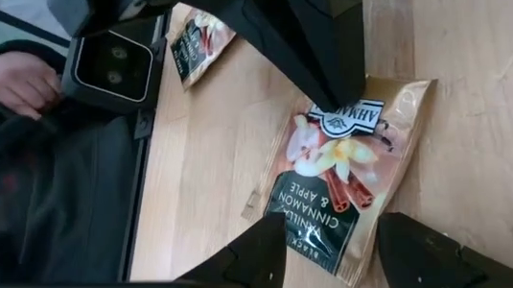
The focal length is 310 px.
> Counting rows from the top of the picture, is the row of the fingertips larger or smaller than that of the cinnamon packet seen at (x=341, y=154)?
larger
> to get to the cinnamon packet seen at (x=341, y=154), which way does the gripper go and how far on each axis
0.1 inches right / 0.8 inches up / 0.3 inches forward
